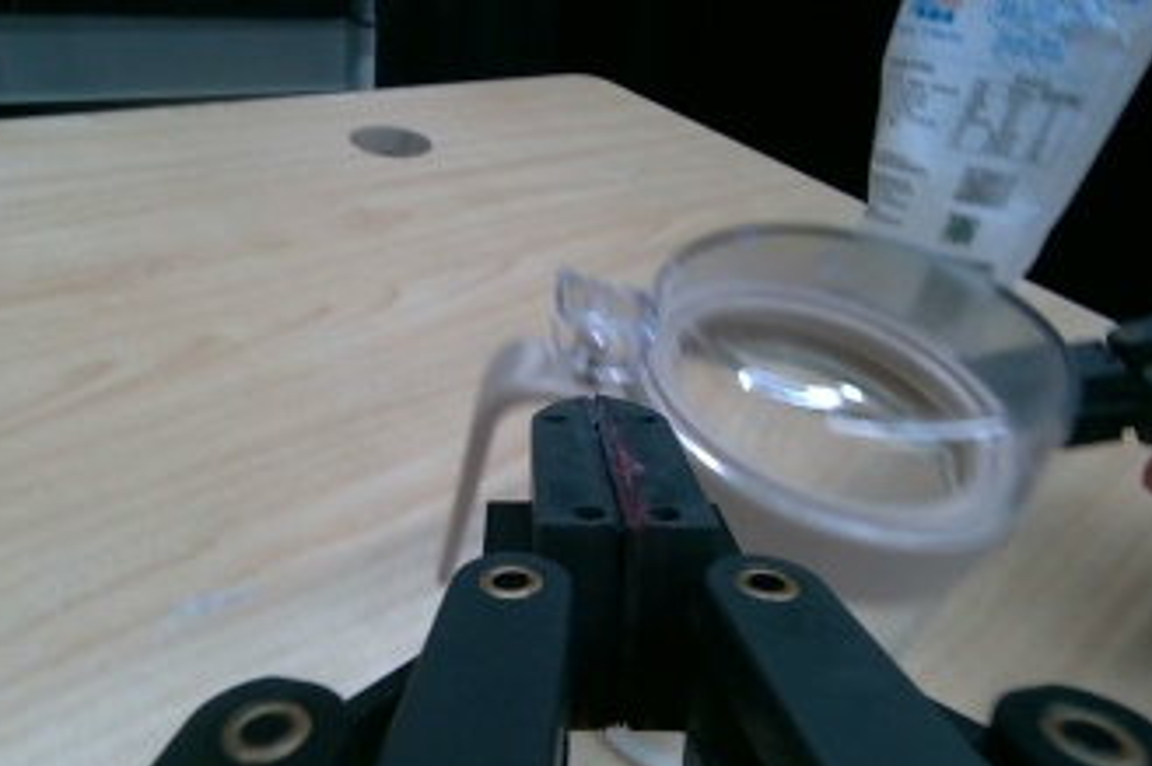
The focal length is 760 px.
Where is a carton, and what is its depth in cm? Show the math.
Pixel: (1003, 106)
Edges: (891, 41), (1100, 146)
Apparent span = sqrt((1100 - 891)**2 + (146 - 41)**2) = 234 px
True span ~ 9.1 cm
Depth = focal length * true span / apparent span = 760 * 9.1 / 234 = 29.6 cm
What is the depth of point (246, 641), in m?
0.191
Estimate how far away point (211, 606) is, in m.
0.197
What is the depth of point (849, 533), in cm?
12.0
